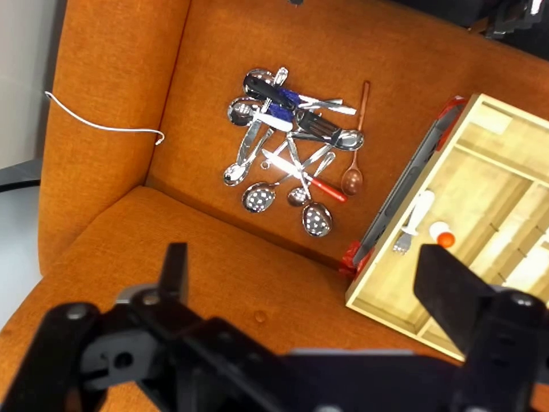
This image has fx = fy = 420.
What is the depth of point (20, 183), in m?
1.12
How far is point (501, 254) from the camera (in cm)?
76.8
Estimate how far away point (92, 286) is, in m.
0.79
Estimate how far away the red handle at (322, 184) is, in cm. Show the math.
Physical size ~ 10.5 cm
Opposite edges: (306, 174), (346, 200)
Size in the image = sqrt((346 - 306)**2 + (200 - 174)**2) = 48 px
Distance = focal length * physical size / size in the image = 420 * 10.5 / 48 = 91.9 cm
